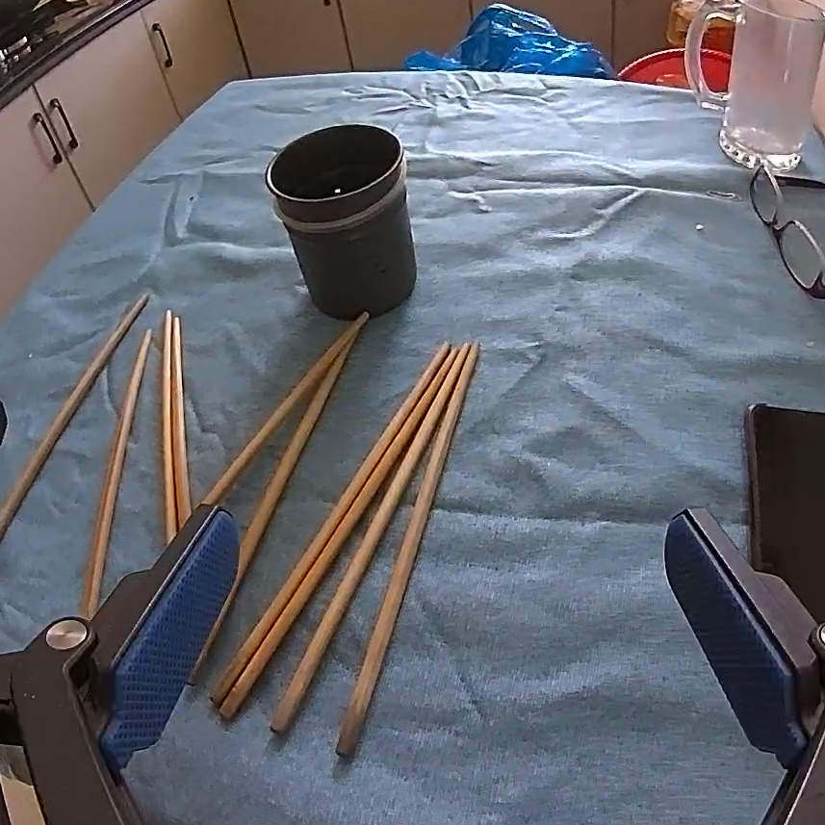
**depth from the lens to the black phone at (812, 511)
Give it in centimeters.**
Its depth is about 25.2 cm.

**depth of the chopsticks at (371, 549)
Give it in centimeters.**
Its depth is about 27.2 cm.

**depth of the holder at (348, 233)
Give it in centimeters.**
Its depth is about 32.1 cm.

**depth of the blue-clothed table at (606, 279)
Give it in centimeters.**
Its depth is about 38.1 cm.

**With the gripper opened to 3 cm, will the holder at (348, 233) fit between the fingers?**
No.

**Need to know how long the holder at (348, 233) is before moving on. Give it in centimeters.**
Looks like 12.3 cm.

